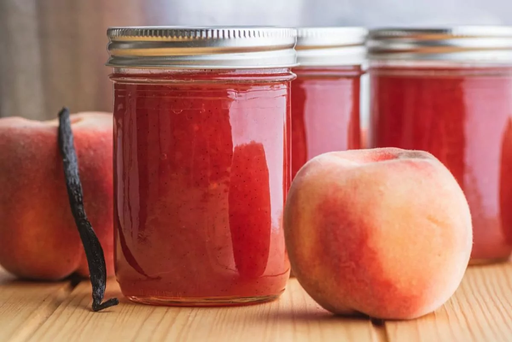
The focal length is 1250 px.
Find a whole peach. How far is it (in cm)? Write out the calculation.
Pixel: (377, 233)
Endpoints: (285, 210), (469, 254)
Apparent span = sqrt((469 - 285)^2 + (254 - 210)^2) = 189 px
Physical span ≈ 6.8 cm
Depth = focal length * physical span / apparent span = 1250 * 6.8 / 189 = 45.0 cm
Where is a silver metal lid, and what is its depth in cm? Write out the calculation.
Pixel: (202, 48)
Endpoints: (108, 48), (294, 46)
Apparent span = sqrt((294 - 108)^2 + (48 - 46)^2) = 186 px
Physical span ≈ 6.9 cm
Depth = focal length * physical span / apparent span = 1250 * 6.9 / 186 = 46.4 cm
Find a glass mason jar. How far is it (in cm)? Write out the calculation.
Pixel: (201, 162)
Endpoints: (199, 304), (203, 29)
Apparent span = sqrt((203 - 199)^2 + (304 - 29)^2) = 275 px
Physical span ≈ 10.3 cm
Depth = focal length * physical span / apparent span = 1250 * 10.3 / 275 = 46.8 cm
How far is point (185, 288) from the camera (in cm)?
47.2
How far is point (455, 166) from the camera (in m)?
0.54
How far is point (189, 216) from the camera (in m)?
0.47
